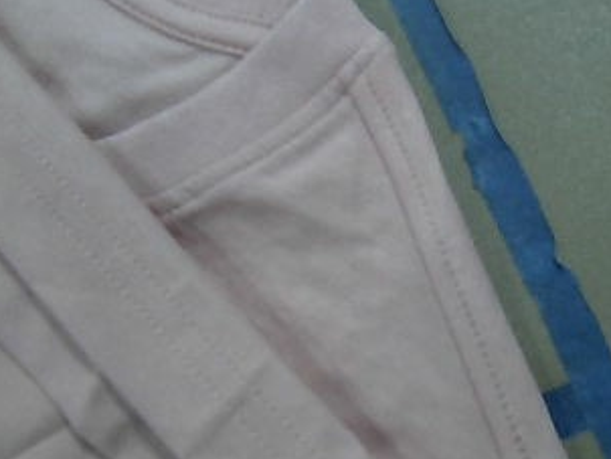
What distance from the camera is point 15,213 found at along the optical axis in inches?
8.12

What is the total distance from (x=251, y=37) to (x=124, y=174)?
4.1cm

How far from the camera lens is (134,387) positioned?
190mm

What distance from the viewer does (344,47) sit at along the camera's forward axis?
0.20 metres

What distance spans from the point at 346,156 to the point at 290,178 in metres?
0.01

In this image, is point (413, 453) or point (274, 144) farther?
point (274, 144)

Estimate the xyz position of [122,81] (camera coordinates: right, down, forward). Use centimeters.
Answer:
(-3.9, -3.2, 21.2)

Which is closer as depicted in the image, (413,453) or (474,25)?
(413,453)

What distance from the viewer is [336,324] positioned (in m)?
0.19

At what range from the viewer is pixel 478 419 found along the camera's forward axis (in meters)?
0.18

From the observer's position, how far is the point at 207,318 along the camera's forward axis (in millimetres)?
192

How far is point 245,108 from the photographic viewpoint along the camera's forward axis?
0.20m

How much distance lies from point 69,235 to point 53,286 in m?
0.01

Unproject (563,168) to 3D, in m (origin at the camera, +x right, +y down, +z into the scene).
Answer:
(0.053, -0.013, 0.189)

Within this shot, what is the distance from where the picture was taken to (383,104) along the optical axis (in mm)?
198

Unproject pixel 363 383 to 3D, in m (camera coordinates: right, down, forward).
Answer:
(0.011, 0.030, 0.184)

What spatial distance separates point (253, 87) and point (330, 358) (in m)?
0.06

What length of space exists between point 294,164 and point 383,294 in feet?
0.11

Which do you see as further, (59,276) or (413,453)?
(59,276)

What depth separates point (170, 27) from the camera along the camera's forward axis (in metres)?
0.21

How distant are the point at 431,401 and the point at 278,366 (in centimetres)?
3.1
